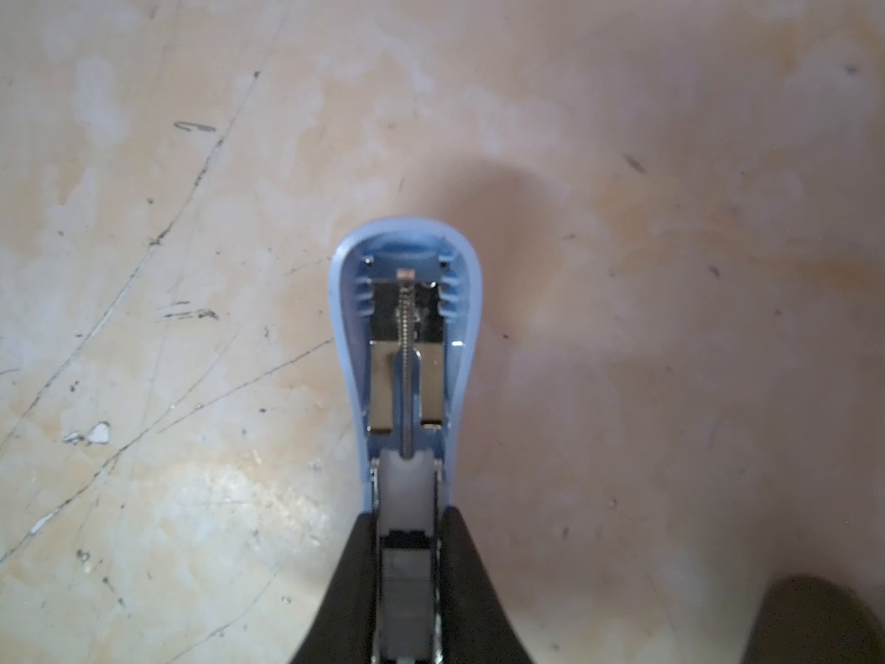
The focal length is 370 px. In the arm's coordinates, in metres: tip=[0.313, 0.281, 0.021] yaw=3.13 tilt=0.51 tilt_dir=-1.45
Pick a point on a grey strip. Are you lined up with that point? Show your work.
Grey strip: pixel (404, 598)
Going straight down, the gripper lands at: (398, 537)
Error right in the image ≈ 0.003 m
Error up in the image ≈ -0.004 m
Image right, in the arm's axes = (cos(yaw), sin(yaw)) = (cos(3.13), sin(3.13)) = (-1.000, 0.012)
Image up, in the arm's axes = (-sin(yaw), cos(yaw)) = (-0.012, -1.000)
Move = error right × image right + error up × image up = 0.003 × (-1.000, 0.012) + (-0.004) × (-0.012, -1.000) = (-0.003, 0.004) m
New position = tip + move = (0.313, 0.281) + (-0.003, 0.004) = (0.310, 0.285) m
Distance to move = √((-0.003)² + 0.004²) = 0.005 m
Lined up (within 0.02 m)? 0.005 < 0.02, so yes
